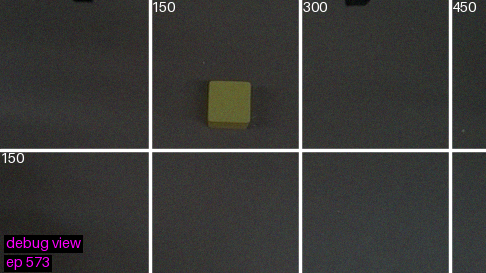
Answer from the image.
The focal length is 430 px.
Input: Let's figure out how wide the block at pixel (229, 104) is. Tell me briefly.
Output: Somewhere near 5.3 cm.
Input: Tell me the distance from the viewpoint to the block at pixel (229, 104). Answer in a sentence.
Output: That's 50.1 cm.
